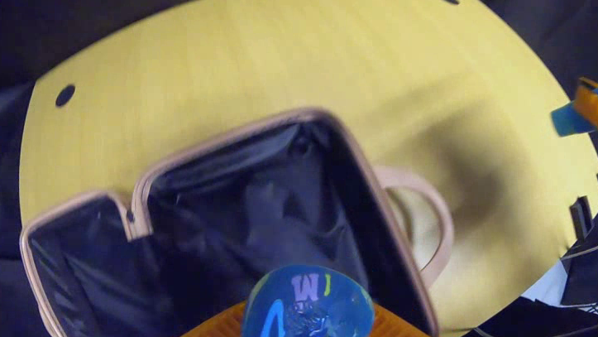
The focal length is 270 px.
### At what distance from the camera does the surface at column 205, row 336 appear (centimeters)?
approx. 8.2 centimeters

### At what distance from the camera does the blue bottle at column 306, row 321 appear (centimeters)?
approx. 7.8 centimeters

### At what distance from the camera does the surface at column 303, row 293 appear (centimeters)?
approx. 8.7 centimeters

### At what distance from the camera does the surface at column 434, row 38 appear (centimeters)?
approx. 38.1 centimeters

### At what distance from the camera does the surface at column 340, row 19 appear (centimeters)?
approx. 38.4 centimeters

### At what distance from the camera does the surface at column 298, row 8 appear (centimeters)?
approx. 39.1 centimeters

